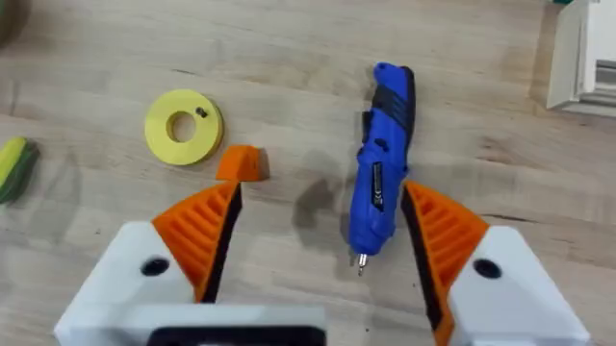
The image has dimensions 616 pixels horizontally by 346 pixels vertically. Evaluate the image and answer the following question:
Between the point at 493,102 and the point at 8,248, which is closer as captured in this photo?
the point at 493,102

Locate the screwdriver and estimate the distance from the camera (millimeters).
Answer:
(379, 168), 358 millimeters

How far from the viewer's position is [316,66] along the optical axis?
41.4cm

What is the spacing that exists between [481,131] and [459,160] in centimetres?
4.1

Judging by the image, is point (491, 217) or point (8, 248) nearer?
point (491, 217)

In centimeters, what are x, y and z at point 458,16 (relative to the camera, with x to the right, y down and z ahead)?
(16.7, -17.3, 40.3)

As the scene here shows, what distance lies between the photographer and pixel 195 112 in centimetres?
40.0

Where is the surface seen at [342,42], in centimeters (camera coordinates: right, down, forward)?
(3.5, -14.7, 41.3)

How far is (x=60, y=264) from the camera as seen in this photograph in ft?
1.401

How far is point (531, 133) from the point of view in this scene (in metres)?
0.387

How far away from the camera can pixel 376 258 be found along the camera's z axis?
0.393 metres

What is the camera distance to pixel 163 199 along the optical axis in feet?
1.379

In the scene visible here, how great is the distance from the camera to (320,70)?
0.413 metres

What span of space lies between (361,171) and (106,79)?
0.335 metres

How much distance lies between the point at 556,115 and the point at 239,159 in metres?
0.346

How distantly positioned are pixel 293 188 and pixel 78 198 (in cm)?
26.5

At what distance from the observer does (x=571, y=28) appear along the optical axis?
362 mm
